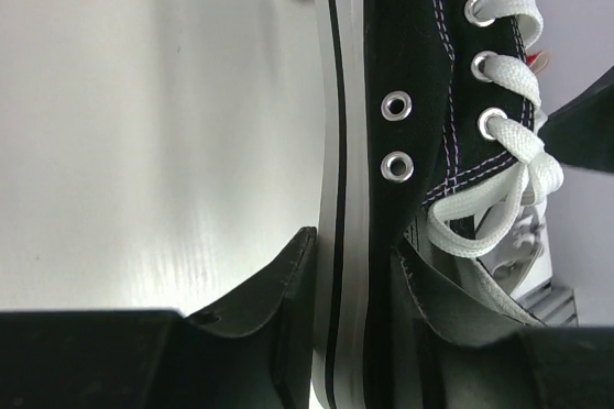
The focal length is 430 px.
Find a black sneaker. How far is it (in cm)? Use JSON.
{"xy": [428, 17], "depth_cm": 12.1}
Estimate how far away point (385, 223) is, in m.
0.115
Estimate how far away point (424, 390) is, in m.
0.061
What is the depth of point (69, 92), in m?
0.247
